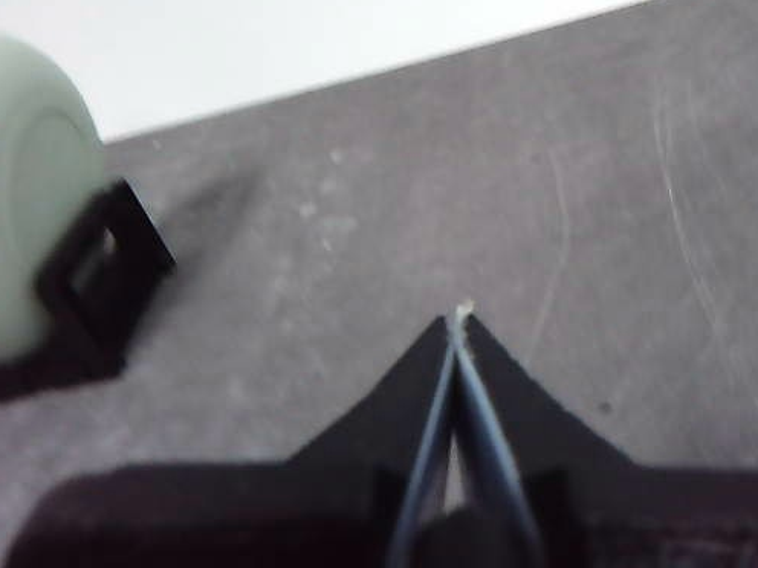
Sideways, where's the pale green plate at <12, 209> compared to the fingertips?
In the left-right direction, the pale green plate at <12, 209> is displaced from the claw by 0.246 m to the left.
How far is it, along the gripper's heading, from the fingertips to the pale green plate at <12, 209>?
The along-axis distance from the fingertips to the pale green plate at <12, 209> works out to 0.241 m.
